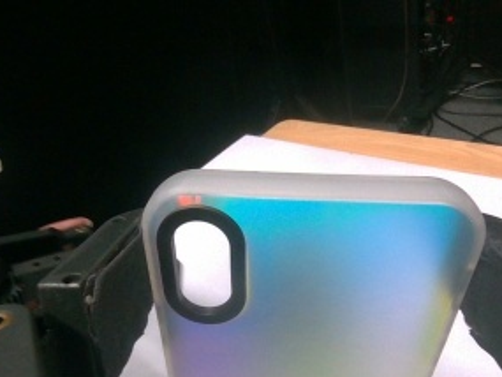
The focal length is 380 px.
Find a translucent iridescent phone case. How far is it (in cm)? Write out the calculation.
Position in the image: (314, 349)
Opposite edges: (155, 296), (460, 296)
Size in the image = 460 - 155 = 305 px
Physical size ~ 6.2 cm
Depth = focal length * physical size / size in the image = 380 * 6.2 / 305 = 7.7 cm
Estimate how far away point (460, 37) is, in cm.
177.9
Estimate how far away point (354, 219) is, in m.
0.070
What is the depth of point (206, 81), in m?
1.337
